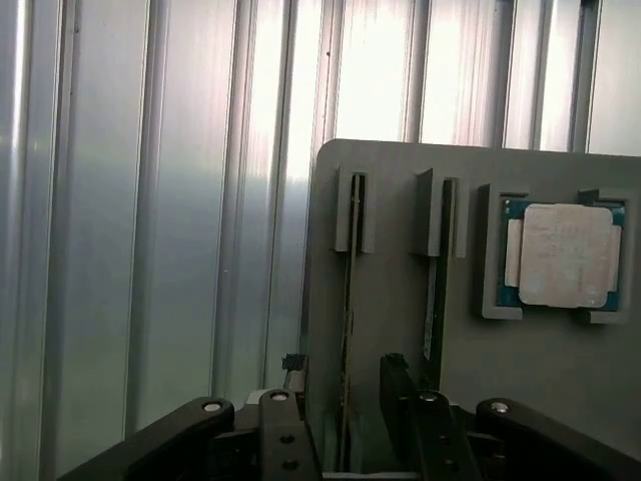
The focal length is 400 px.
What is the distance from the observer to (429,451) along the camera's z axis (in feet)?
0.26

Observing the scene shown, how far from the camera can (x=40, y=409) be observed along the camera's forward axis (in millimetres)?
180

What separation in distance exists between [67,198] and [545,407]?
0.783 ft

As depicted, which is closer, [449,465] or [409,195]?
[449,465]

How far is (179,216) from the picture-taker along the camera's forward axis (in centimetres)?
18.1

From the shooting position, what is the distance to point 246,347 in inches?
7.16

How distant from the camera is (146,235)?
180mm

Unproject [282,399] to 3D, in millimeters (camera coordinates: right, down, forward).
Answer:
(-10, 41, 104)

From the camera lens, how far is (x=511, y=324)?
0.18m

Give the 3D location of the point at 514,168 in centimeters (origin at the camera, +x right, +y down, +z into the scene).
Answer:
(8.8, -3.4, 17.6)

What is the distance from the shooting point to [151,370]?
7.13 inches

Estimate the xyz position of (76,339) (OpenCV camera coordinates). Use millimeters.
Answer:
(-112, 43, 180)

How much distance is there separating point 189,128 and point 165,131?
11mm

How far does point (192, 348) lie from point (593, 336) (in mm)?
183

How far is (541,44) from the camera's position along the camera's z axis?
18.3cm

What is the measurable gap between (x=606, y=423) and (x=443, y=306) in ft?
0.34

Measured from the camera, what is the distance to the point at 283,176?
7.14 inches

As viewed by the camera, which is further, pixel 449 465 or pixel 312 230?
pixel 312 230

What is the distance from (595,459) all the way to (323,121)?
0.504 ft

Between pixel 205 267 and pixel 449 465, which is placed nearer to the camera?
pixel 449 465

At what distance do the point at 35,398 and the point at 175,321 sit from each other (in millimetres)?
74
